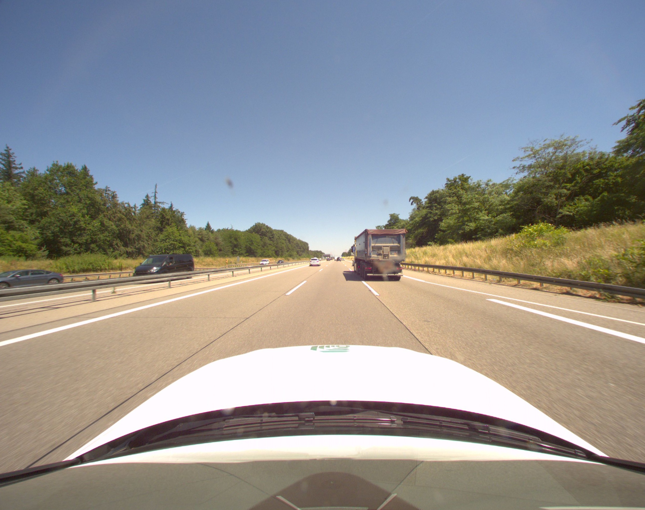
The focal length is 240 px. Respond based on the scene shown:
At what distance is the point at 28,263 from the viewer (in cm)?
2462

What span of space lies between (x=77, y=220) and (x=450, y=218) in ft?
216

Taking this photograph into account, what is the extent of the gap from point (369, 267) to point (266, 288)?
633 centimetres

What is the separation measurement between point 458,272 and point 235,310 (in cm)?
1822

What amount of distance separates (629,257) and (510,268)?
5374 mm

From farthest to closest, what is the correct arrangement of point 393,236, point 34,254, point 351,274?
point 34,254
point 351,274
point 393,236

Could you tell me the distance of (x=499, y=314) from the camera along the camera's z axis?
6.35 meters

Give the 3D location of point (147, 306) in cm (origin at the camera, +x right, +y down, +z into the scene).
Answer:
(-579, 168, 781)

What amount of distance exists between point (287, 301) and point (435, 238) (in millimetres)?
52278

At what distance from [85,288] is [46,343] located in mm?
5077

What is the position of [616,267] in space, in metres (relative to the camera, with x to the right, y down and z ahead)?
(11.48, 0.53, 9.57)

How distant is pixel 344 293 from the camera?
1009cm

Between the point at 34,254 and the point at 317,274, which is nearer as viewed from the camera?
the point at 317,274

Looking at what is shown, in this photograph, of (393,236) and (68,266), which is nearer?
(393,236)

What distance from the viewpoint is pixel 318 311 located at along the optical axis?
268 inches

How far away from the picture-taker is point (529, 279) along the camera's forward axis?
11.6 m

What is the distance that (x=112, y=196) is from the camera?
47995 mm

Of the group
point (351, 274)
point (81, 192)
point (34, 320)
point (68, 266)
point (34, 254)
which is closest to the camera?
point (34, 320)

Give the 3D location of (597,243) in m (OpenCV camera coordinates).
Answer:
(13.46, -0.49, 12.01)

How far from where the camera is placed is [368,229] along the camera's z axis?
1424 centimetres

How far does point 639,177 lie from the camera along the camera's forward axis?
20.8m

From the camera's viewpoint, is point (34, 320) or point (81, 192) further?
point (81, 192)

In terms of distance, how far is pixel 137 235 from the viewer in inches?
1923
